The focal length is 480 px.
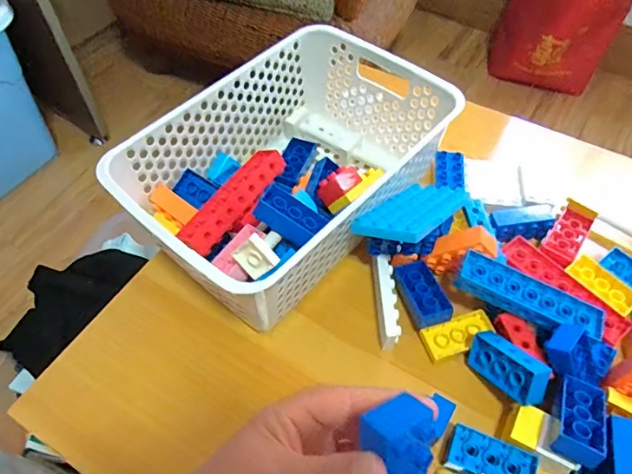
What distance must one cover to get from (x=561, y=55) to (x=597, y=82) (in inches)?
9.26

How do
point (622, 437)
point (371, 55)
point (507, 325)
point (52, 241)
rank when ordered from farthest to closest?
point (52, 241) > point (371, 55) > point (507, 325) > point (622, 437)

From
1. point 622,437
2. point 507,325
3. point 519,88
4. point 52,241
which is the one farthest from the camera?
point 519,88

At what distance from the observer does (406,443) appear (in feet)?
0.723

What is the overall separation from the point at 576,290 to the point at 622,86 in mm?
1357

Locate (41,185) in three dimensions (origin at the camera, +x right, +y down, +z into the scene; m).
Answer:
(-0.654, -0.122, 1.144)

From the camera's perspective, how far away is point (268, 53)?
52.8 centimetres

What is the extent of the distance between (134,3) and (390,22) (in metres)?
0.676

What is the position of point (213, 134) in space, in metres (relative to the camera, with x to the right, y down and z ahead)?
(-0.110, -0.110, 0.518)

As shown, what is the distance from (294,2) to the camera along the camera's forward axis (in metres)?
1.085

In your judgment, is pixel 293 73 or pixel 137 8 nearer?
pixel 293 73

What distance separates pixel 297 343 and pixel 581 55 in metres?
1.338

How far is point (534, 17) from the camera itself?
4.572ft

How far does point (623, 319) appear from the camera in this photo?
0.439m

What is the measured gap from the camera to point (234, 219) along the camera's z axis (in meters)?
0.451

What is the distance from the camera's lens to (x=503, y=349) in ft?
1.331

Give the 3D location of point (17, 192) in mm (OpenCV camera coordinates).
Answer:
(-717, -107, 1154)

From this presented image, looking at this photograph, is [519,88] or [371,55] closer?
[371,55]

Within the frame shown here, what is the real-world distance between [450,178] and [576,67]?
1128 millimetres

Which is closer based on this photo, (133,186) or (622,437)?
(622,437)

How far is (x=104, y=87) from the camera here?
4.348 feet

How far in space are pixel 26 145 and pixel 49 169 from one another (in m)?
0.234

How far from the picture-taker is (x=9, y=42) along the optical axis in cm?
105.6
